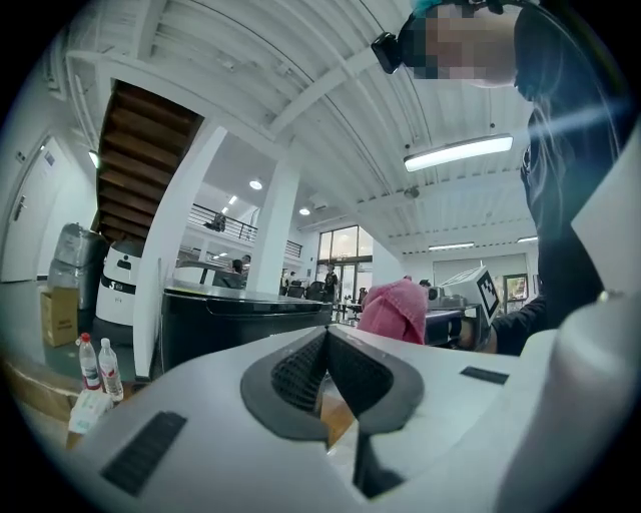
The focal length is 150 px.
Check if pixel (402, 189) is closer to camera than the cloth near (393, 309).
no
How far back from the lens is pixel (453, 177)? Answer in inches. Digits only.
66.4
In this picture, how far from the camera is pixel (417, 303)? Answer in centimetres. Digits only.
12.3
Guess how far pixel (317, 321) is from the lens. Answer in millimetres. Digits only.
409
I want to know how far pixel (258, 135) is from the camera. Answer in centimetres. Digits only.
127.8
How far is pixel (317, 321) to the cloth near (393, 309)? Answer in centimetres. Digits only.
32.5
